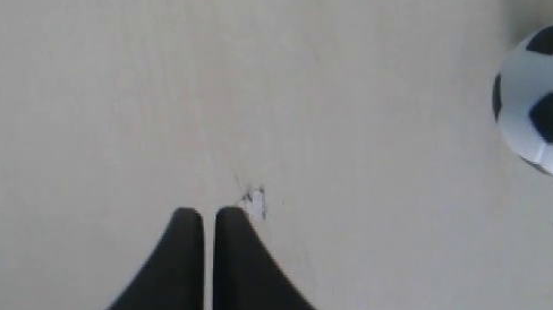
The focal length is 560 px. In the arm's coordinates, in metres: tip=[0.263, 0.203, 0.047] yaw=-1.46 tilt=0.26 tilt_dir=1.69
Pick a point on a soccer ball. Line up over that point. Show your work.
Soccer ball: at (534, 88)
Where the gripper would land: (250, 152)
Error right in the image: about 0.061 m
Error up in the image: about 0.036 m
Image right, in the arm's axes = (cos(yaw), sin(yaw)) = (cos(-1.46), sin(-1.46)) = (0.111, -0.994)
Image up, in the arm's axes = (-sin(yaw), cos(yaw)) = (0.994, 0.111)
Move = error right * image right + error up * image up = 0.061 * (0.111, -0.994) + 0.036 * (0.994, 0.111) = (0.043, -0.057) m
Goal = tip + move = (0.263, 0.203) + (0.043, -0.057) = (0.306, 0.146) m
Distance to move = sqrt(0.043^2 + (-0.057)^2) = 0.071 m
Lined up before moving (within 0.02 m)? 0.071 >= 0.02, so no
